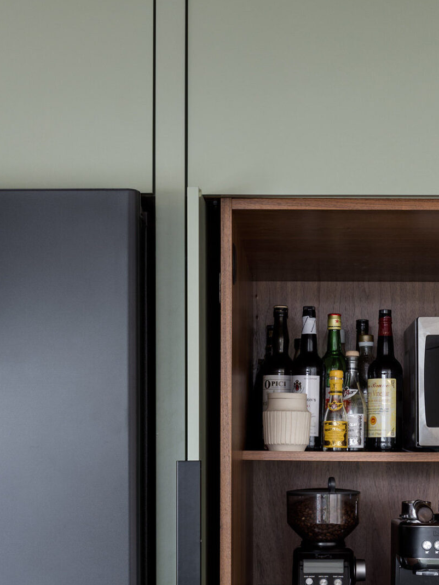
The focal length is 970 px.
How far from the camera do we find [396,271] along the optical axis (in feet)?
7.42

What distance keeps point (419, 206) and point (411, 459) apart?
0.50 m

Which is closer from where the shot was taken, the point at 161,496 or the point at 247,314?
the point at 161,496

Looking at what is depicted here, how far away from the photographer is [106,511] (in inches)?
62.3

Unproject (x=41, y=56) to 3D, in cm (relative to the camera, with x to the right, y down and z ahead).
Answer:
(-30, -40, 179)

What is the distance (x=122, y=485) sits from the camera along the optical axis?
1586 mm

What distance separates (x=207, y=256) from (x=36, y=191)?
0.33 m

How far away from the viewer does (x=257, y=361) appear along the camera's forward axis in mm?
2311

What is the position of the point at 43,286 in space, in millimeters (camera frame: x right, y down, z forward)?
(-287, -6, 1647)

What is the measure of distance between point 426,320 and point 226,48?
0.67m

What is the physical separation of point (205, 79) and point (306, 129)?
0.65ft

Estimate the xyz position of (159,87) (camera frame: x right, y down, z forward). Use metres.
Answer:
(-0.10, -0.35, 1.77)

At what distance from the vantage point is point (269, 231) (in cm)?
194

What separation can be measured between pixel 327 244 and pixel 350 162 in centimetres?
32

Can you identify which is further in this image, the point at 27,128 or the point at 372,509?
the point at 372,509

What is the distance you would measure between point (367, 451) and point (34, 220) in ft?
2.69

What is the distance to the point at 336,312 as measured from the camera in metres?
2.33

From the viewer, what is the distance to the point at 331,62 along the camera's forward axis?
1756mm

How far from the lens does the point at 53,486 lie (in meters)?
1.59

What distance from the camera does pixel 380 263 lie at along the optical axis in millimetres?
2181

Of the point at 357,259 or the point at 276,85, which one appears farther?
the point at 357,259
